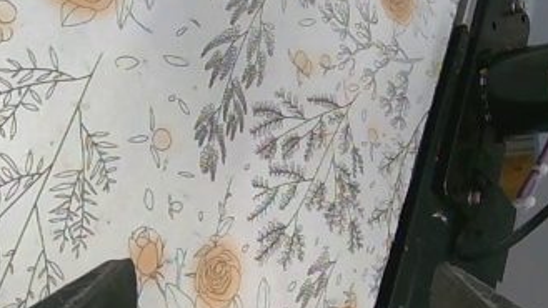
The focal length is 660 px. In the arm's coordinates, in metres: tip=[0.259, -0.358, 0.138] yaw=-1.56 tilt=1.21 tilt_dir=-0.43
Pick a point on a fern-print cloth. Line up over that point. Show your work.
Fern-print cloth: at (90, 29)
Spot straight below the gripper: (38, 281)
Error right in the picture ≈ 0.013 m
Error up in the picture ≈ 0.095 m
Picture right, in the arm's axes = (cos(yaw), sin(yaw)) = (cos(-1.56), sin(-1.56)) = (0.011, -1.000)
Picture up, in the arm's axes = (-sin(yaw), cos(yaw)) = (1.000, 0.011)
Move = error right × picture right + error up × picture up = 0.013 × (0.011, -1.000) + 0.095 × (1.000, 0.011) = (0.095, -0.012) m
New position = tip + move = (0.259, -0.358) + (0.095, -0.012) = (0.354, -0.370) m
Distance to move = √(0.095² + (-0.012)²) = 0.096 m
Lined up already (within 0.02 m)? 0.096 ≥ 0.02, so no
